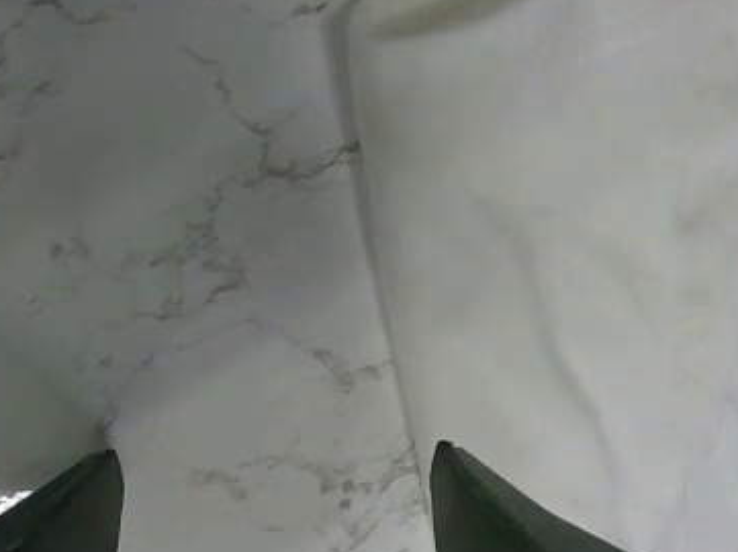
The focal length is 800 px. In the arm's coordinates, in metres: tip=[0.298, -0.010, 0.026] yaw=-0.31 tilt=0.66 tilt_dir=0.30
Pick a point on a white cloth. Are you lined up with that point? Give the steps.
White cloth: at (638, 101)
Going straight down, the gripper lands at: (225, 427)
Gap right in the picture ≈ 0.107 m
Gap up in the picture ≈ 0.053 m
Picture right, in the arm's axes = (cos(yaw), sin(yaw)) = (cos(-0.31), sin(-0.31)) = (0.952, -0.305)
Picture up, in the arm's axes = (-sin(yaw), cos(yaw)) = (0.305, 0.952)
Move = gap right · picture right + gap up · picture up = 0.107 · (0.952, -0.305) + 0.053 · (0.305, 0.952) = (0.118, 0.018) m
New position = tip + move = (0.298, -0.010) + (0.118, 0.018) = (0.416, 0.008) m
Distance to move = √(0.118² + 0.018²) = 0.119 m
Lined up (within 0.02 m)? 0.119 ≥ 0.02, so no
